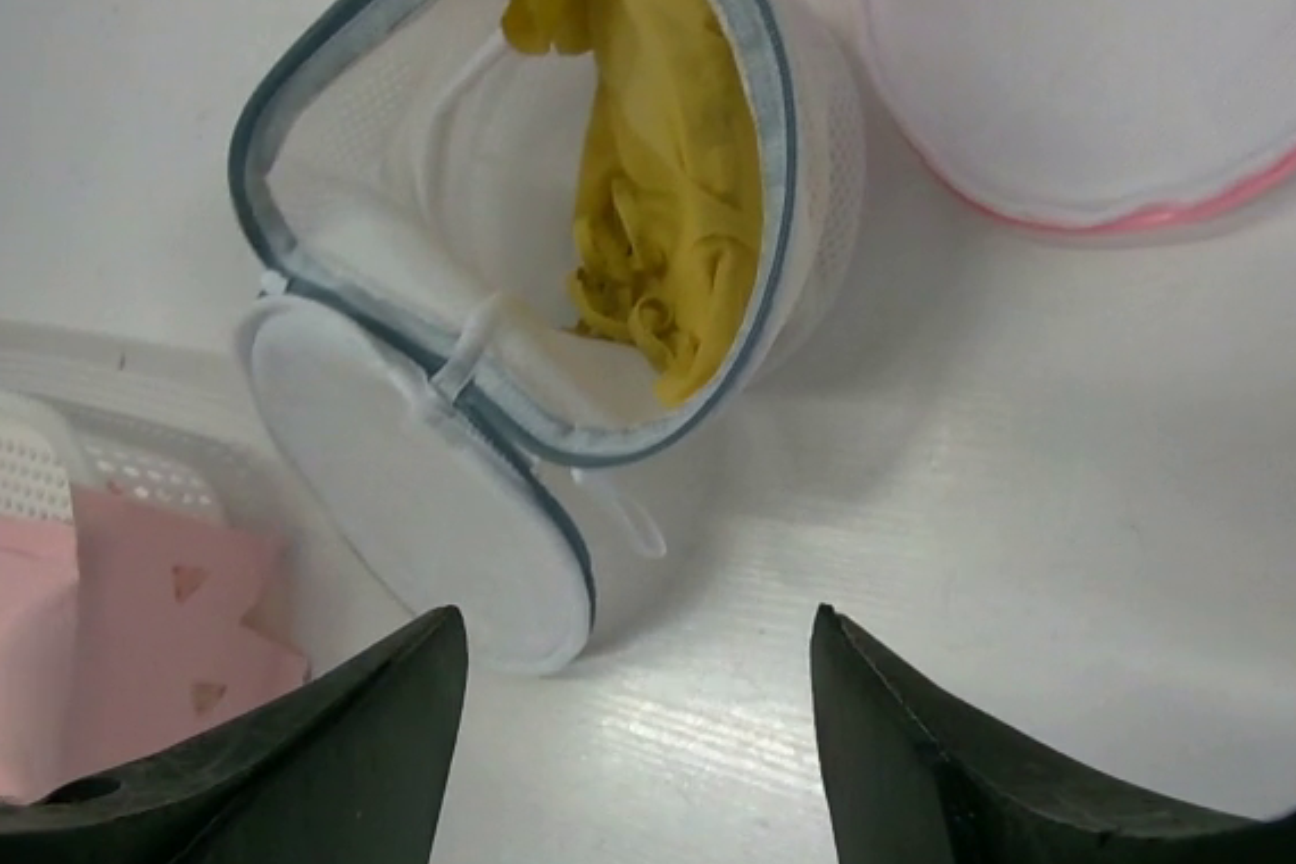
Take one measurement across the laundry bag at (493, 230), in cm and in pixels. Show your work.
Real size ≈ 15.1 cm
Edge pixels: (268, 77), (732, 393)
Apparent size = √((732 - 268)² + (393 - 77)²) = 561 px
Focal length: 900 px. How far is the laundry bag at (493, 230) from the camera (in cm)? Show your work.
Distance from the camera = focal length × real size / apparent size = 900 × 15.1 / 561 = 24.2 cm
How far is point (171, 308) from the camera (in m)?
0.459
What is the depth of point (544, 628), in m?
0.316
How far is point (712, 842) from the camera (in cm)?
32.1
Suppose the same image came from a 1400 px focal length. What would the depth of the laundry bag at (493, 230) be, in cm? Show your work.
Distance from the camera = focal length × real size / apparent size = 1400 × 15.1 / 561 = 37.7 cm
